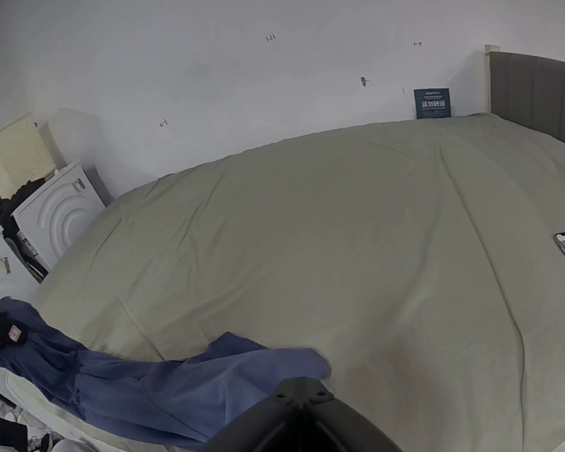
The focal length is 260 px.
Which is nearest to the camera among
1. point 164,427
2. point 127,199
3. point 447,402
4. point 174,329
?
point 447,402

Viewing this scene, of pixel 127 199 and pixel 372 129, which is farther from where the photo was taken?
pixel 127 199

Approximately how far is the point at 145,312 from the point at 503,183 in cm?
77.1

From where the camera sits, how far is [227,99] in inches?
44.18

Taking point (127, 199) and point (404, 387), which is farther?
point (127, 199)

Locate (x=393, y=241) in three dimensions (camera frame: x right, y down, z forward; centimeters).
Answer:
(17.4, 2.1, 38.1)

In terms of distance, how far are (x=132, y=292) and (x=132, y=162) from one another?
116.4 centimetres

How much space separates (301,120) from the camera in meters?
1.142

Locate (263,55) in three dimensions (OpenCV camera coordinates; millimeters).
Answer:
(-92, -756, 992)

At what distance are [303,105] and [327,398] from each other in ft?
3.929

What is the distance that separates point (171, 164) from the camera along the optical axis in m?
1.343

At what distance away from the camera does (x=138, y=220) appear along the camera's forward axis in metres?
0.835

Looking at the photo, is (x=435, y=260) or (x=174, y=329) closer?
(x=435, y=260)

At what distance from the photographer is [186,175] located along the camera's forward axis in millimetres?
1078

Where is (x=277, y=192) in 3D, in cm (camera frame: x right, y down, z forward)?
(-1.2, -8.3, 63.5)

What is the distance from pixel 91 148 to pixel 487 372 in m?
1.936

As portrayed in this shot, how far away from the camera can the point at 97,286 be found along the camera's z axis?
564 millimetres

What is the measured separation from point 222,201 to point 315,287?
17.01 inches

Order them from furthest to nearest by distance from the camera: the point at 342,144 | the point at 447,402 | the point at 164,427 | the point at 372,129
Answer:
1. the point at 372,129
2. the point at 342,144
3. the point at 164,427
4. the point at 447,402

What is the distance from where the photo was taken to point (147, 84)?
109.5cm

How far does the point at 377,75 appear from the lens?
3.197 ft

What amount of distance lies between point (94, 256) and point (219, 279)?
0.616 metres

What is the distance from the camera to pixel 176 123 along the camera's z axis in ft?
3.960
